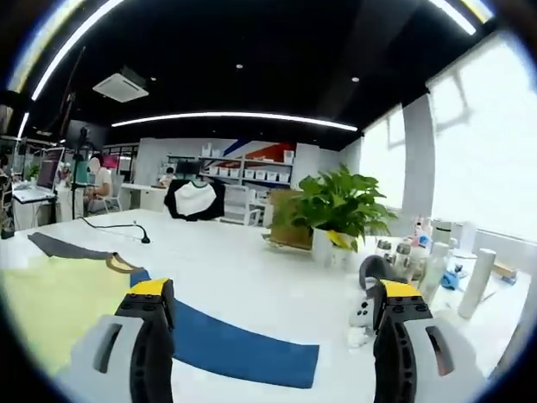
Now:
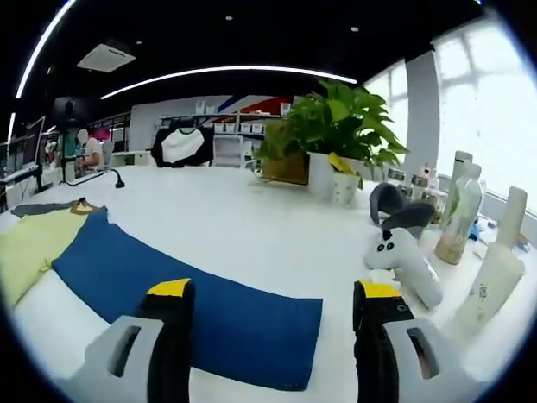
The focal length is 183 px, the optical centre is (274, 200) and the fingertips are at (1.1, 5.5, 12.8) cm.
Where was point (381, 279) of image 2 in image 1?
[357, 333]
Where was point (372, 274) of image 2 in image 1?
[352, 331]
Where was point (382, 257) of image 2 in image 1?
[359, 319]
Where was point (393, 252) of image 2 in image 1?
[366, 316]
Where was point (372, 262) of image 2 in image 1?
[353, 321]
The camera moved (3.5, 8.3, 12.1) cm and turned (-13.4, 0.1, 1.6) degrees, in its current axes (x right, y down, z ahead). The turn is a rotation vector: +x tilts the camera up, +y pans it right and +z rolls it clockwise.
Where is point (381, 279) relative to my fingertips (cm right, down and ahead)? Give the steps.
Match in image 1: (357, 333)
Lens distortion: too large to triangulate
Depth by eye ~ 15.5 cm
Right of the camera ~ 11.2 cm
Down from the camera ~ 8.3 cm
Offset = (right, down, depth) - fingertips = (11.2, 8.3, 15.5) - (1.1, 5.5, 12.8) = (10.1, 2.8, 2.7) cm
Would the fingertips close on that exact spot? no
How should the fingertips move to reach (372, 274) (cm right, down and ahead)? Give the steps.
Match in image 1: (352, 331)
Lens distortion: too large to triangulate
Depth by eye ~ 17.0 cm
Right of the camera ~ 11.0 cm
Down from the camera ~ 8.3 cm
Offset = (right, down, depth) - fingertips = (11.0, 8.3, 17.0) - (1.1, 5.5, 12.8) = (9.9, 2.8, 4.2) cm
Would the fingertips close on that exact spot? no
